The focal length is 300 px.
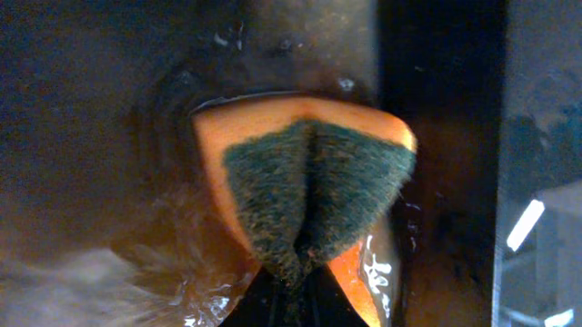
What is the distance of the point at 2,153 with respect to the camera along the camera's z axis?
72 millimetres

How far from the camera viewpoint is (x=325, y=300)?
0.064 m

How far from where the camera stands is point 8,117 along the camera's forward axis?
71 millimetres

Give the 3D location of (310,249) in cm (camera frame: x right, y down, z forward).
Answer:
(0.5, 2.4, 8.3)

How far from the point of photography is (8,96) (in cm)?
7.1

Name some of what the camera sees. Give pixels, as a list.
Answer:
- sponge [313, 196]

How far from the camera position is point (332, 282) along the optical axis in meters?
0.071

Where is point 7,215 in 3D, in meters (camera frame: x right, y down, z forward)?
(-0.073, 0.013, 0.074)

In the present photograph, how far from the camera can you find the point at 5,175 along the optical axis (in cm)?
7.3

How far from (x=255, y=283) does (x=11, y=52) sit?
8.0 cm

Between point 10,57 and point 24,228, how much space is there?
4.3 centimetres

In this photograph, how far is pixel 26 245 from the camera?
77mm

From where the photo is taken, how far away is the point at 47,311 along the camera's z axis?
0.081m
